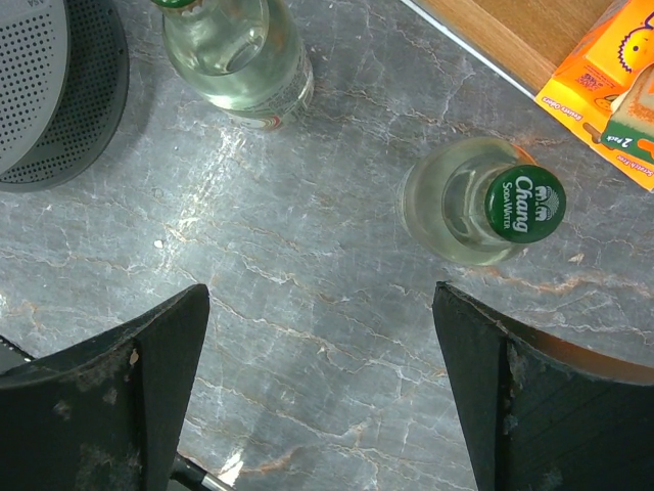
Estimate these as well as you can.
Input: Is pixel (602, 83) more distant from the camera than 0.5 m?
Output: No.
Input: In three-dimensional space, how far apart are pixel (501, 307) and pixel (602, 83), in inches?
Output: 6.4
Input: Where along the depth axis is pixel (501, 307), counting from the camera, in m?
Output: 0.305
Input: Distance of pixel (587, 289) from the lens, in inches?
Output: 11.7
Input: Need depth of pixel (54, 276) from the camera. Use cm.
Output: 33.6
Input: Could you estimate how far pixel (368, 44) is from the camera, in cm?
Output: 29.1
